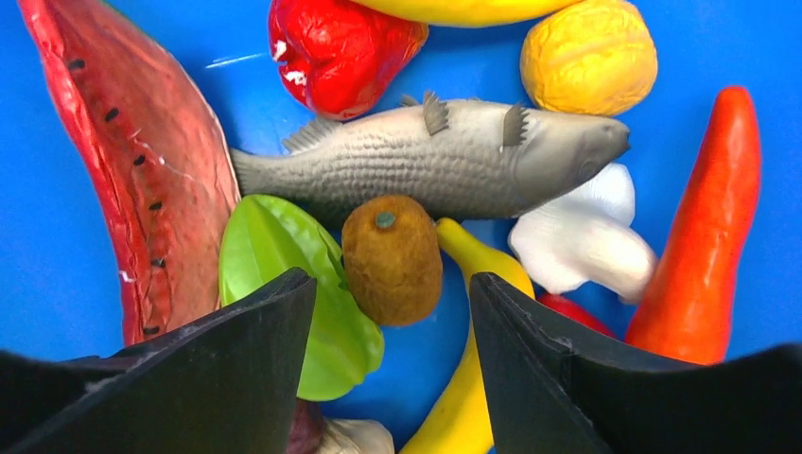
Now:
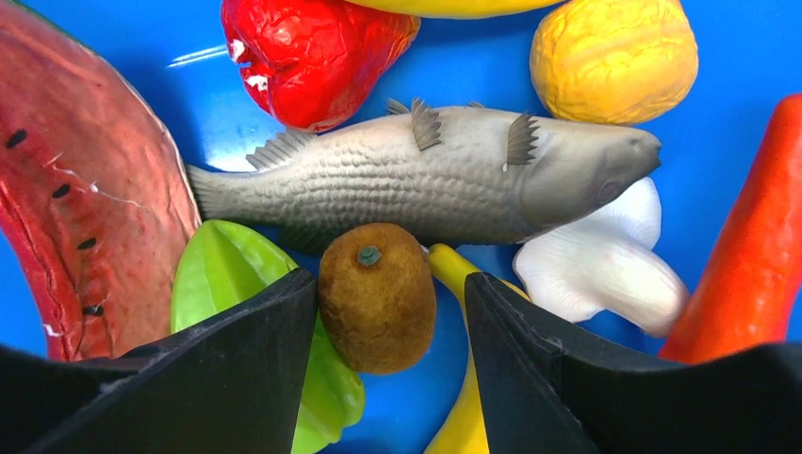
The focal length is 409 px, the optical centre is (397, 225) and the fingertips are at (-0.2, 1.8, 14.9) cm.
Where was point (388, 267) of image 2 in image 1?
[402, 228]
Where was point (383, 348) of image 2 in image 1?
[403, 296]
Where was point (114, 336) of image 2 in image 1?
[173, 287]
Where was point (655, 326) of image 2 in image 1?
[631, 291]
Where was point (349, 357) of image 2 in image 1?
[373, 307]
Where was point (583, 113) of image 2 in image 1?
[565, 106]
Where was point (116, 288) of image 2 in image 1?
[175, 247]
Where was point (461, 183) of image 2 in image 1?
[464, 163]
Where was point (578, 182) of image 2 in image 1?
[562, 161]
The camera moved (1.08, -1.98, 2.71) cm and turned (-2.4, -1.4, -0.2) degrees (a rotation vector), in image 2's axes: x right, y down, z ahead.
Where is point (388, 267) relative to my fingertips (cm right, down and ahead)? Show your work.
Same point in image 1: (402, 228)
Lens distortion: small
With the camera's turn undone = (402, 228) rotated by (2.4, 1.4, 0.2) degrees = (412, 211)
Shift in y = 211 - 267 = -56 px
Pixels from centre = 211 - 225 = -14 px
Depth = (focal length · move down - pixels from centre · move ahead) / shift = (409 · (-1.98) - (-14) · 2.71) / (-56) = (-809.82 - (-37.94)) / (-56) = -771.88 / (-56) = 13.8 cm
Right of the camera = (x - centre x) · depth / focal length = (388 - 397) · 13.8 / 409 = -0.3 cm
Down from the camera = (y - centre y) · depth / focal length = (267 - 225) · 13.8 / 409 = 1.4 cm
From the fingertips = (right, down, depth) - fingertips = (-0.3, 1.4, 13.8) - (-0.2, 1.8, 14.9) = (-0.1, -0.4, -1.1) cm
Would the fingertips close on that exact spot? maybe
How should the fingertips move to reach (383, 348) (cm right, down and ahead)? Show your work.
Same point in image 1: (403, 296)
Lens distortion: small
With the camera's turn undone = (403, 296) rotated by (2.4, 1.4, 0.2) degrees = (413, 279)
Shift in y = 279 - 348 = -69 px
Pixels from centre = 279 - 225 = 54 px
Depth = (focal length · move down - pixels from centre · move ahead) / shift = (409 · (-1.98) - 54 · 2.71) / (-69) = (-809.82 - 146.34) / (-69) = -956.16 / (-69) = 13.9 cm
Right of the camera = (x - centre x) · depth / focal length = (383 - 397) · 13.9 / 409 = -0.5 cm
Down from the camera = (y - centre y) · depth / focal length = (348 - 225) · 13.9 / 409 = 4.2 cm
From the fingertips = (right, down, depth) - fingertips = (-0.5, 4.2, 13.9) - (-0.2, 1.8, 14.9) = (-0.3, 2.4, -1.0) cm
Would the fingertips close on that exact spot? yes
